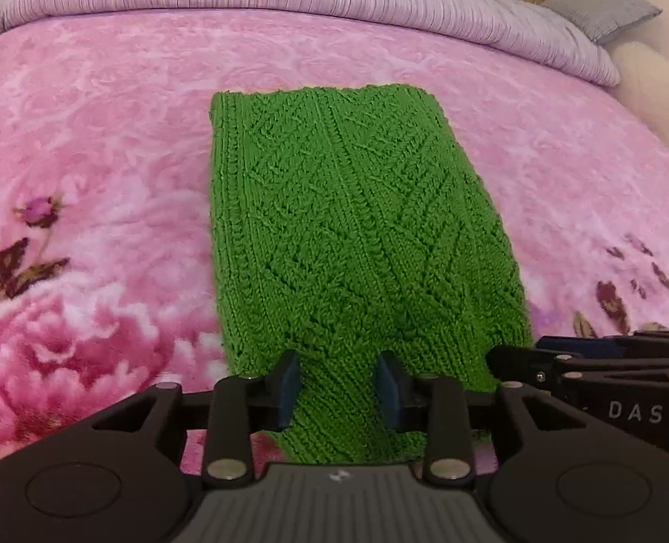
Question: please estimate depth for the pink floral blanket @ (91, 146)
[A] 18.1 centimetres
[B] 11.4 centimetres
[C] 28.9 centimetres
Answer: C

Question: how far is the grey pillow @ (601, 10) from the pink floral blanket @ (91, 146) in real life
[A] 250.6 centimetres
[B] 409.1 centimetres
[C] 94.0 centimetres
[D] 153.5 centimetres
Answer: D

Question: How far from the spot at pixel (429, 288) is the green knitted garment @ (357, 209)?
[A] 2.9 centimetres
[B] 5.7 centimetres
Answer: B

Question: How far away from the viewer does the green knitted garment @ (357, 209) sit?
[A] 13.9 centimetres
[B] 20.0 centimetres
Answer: B

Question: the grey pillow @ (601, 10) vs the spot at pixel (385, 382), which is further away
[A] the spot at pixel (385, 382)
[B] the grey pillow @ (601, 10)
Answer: B

